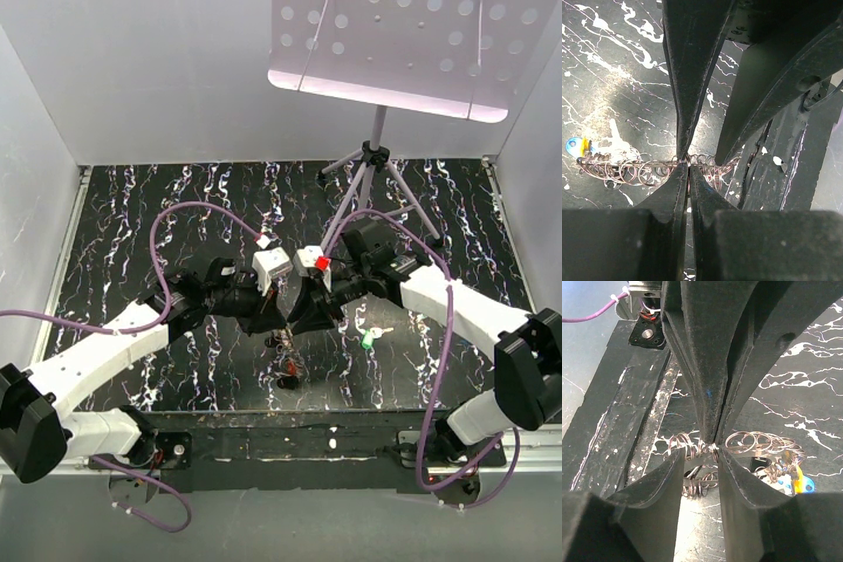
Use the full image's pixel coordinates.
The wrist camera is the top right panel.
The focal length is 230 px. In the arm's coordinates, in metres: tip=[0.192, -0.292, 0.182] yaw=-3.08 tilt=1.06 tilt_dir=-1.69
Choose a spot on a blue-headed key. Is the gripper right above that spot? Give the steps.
Blue-headed key: at (573, 146)
Going straight down, the gripper lands at: (650, 173)
Offset right in the image ≈ -0.094 m
Offset up in the image ≈ 0.031 m
Image right, in the arm's axes = (cos(yaw), sin(yaw)) = (cos(-3.08), sin(-3.08)) = (-0.998, -0.062)
Image up, in the arm's axes = (-sin(yaw), cos(yaw)) = (0.062, -0.998)
Move = offset right · image right + offset up · image up = -0.094 · (-0.998, -0.062) + 0.031 · (0.062, -0.998) = (0.096, -0.025) m
New position = tip + move = (0.192, -0.292) + (0.096, -0.025) = (0.288, -0.317) m
Length of the move = √(0.096² + (-0.025)²) = 0.099 m
Lined up (within 0.02 m)? 0.099 ≥ 0.02, so no
